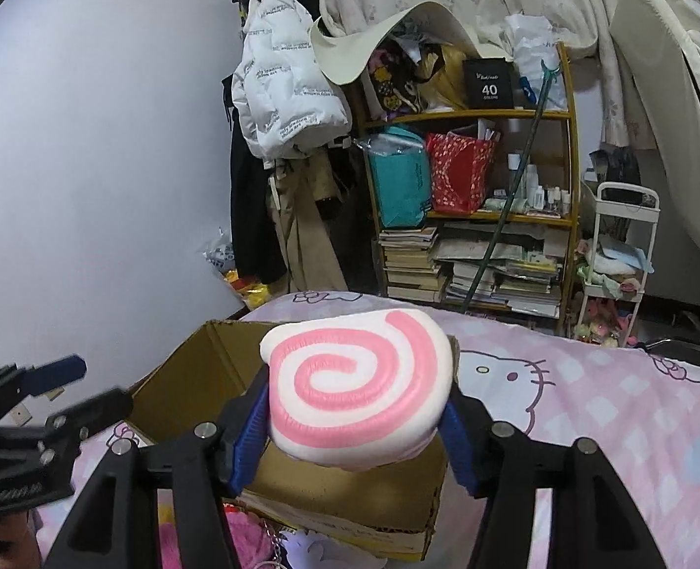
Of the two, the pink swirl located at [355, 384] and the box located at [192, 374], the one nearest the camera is the pink swirl.
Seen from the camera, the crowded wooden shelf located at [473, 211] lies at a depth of 88 cm.
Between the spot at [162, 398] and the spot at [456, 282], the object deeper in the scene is the spot at [456, 282].
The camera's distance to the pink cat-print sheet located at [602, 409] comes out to 22 cm.
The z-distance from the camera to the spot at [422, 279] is 107 cm.
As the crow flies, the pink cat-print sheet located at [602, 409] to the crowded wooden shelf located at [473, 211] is 76 cm.
